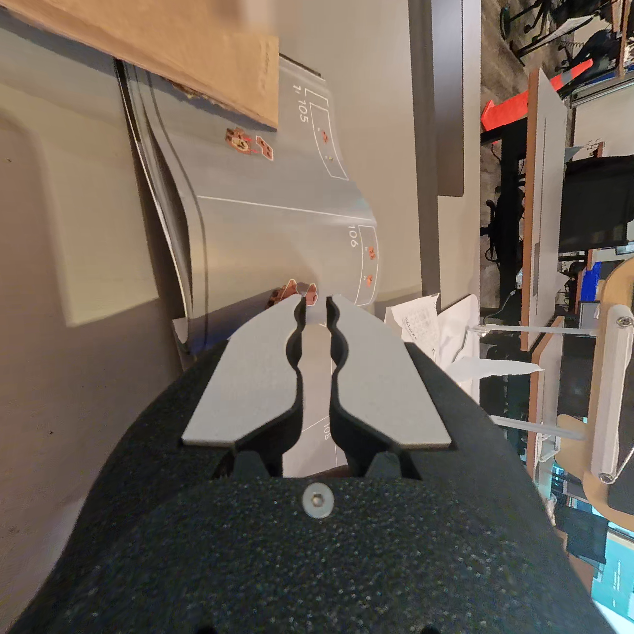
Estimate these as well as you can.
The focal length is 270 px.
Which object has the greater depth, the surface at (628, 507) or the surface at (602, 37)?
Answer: the surface at (602, 37)
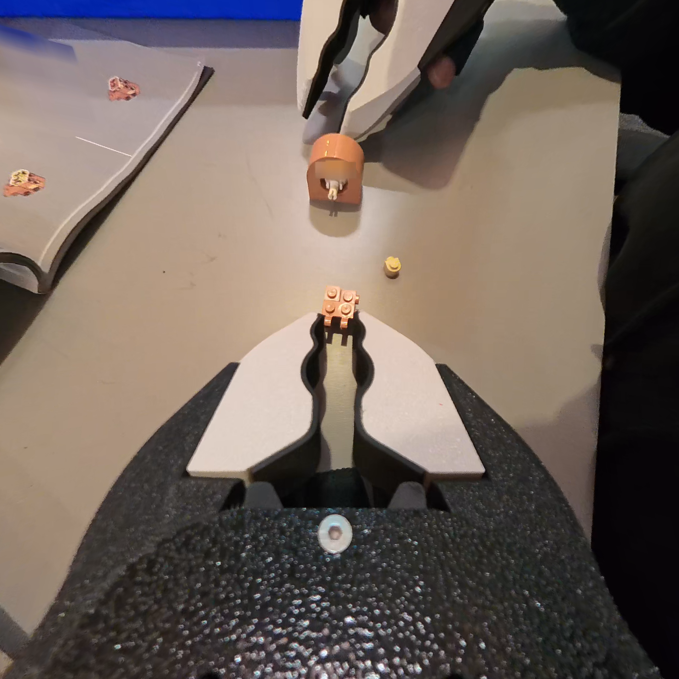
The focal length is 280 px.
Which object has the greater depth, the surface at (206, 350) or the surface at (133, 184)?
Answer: the surface at (133, 184)
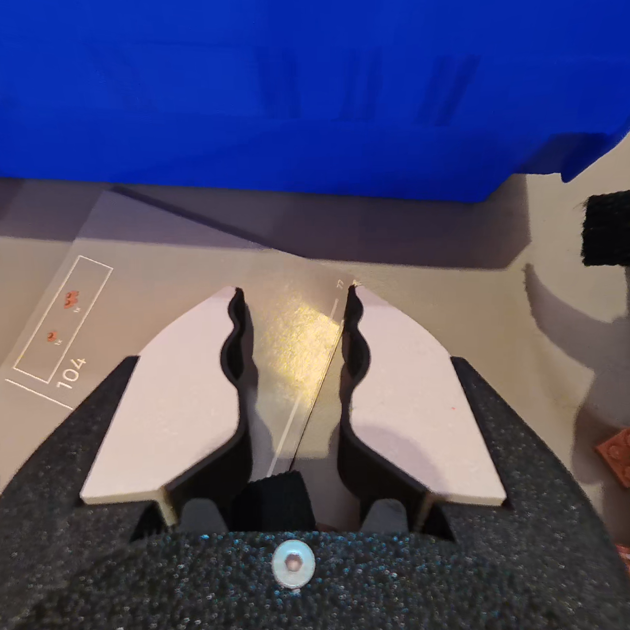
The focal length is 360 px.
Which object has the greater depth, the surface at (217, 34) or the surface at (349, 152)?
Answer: the surface at (349, 152)
